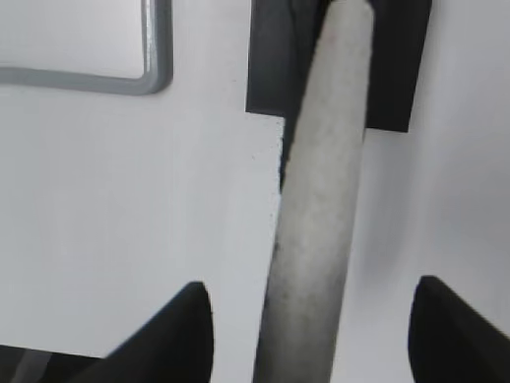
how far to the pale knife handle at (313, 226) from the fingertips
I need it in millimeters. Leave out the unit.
33
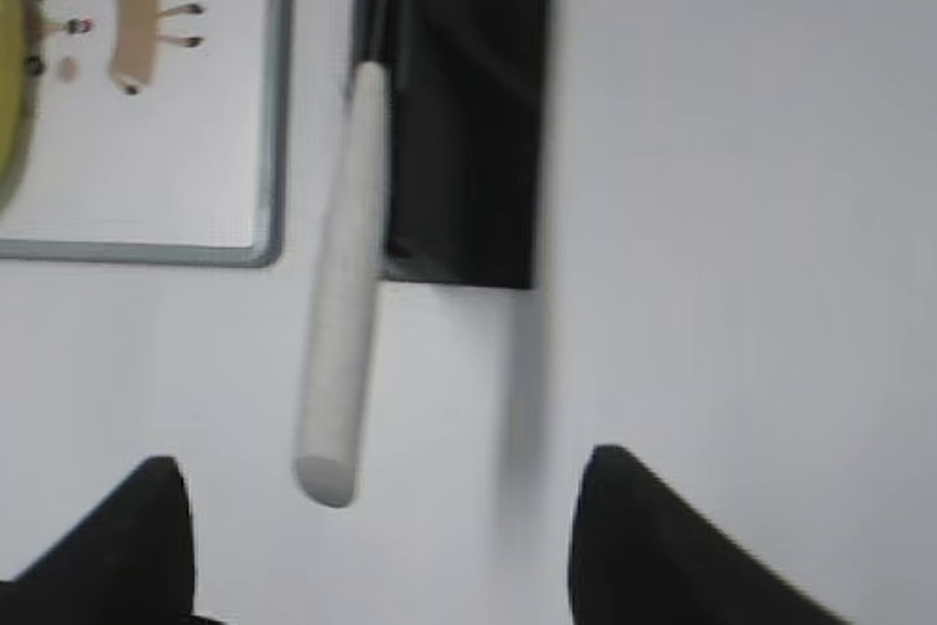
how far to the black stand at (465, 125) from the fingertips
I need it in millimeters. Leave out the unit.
276
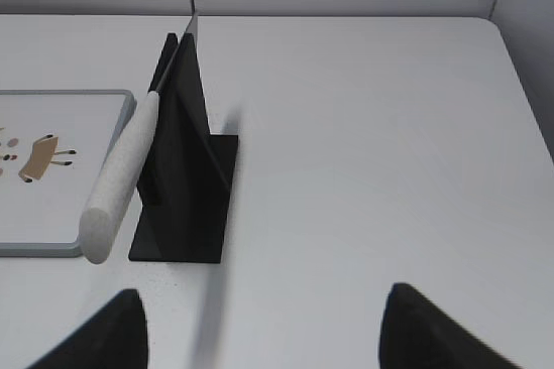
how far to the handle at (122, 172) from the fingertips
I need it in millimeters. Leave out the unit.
186
